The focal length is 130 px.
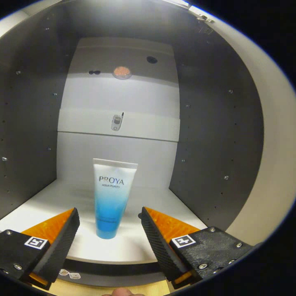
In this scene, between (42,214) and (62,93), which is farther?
(62,93)

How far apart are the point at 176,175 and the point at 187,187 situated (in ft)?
0.236

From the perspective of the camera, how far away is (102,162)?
0.129m

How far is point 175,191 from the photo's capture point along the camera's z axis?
348mm

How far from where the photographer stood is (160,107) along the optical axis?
0.371 metres

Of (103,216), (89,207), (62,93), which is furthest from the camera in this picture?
(62,93)

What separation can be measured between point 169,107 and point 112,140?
0.195 metres

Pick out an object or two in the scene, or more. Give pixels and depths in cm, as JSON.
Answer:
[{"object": "cabinet floor", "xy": [44, 205], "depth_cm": 17.4}, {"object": "tube", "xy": [112, 197], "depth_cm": 13.3}]

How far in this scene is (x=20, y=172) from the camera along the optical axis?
15.2 centimetres

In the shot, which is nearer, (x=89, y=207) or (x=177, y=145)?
(x=89, y=207)

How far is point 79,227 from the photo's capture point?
0.152m

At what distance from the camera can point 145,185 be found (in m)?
0.375

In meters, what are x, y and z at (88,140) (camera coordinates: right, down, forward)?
(-0.151, -0.023, 0.323)

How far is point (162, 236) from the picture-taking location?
85mm

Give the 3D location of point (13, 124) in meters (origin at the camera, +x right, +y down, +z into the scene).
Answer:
(-0.204, -0.048, 0.129)

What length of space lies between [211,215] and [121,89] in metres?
0.401

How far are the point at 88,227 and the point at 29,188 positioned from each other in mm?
152

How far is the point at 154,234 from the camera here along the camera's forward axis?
0.314ft
